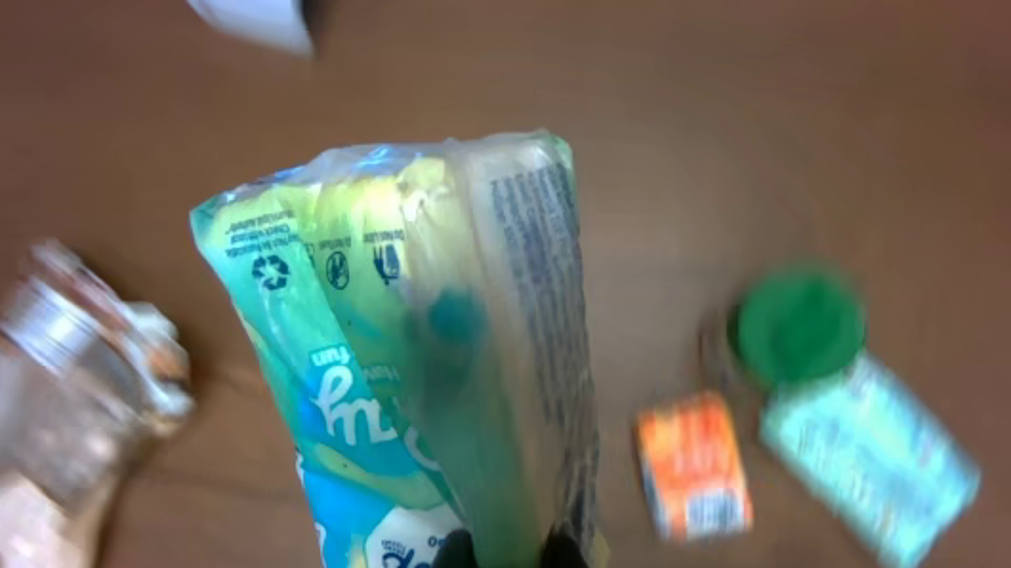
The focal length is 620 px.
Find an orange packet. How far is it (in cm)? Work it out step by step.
Location: (683, 429)
Opposite edges: (678, 403), (706, 535)
Span in pixels = √((706 - 678)² + (535 - 403)²) = 135 px
Real span ≈ 8.0 cm
Distance = focal length · real span / span in pixels = 620 · 8.0 / 135 = 36.7 cm
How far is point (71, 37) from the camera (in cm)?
43.8
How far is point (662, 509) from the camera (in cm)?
36.9
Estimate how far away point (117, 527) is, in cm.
40.4
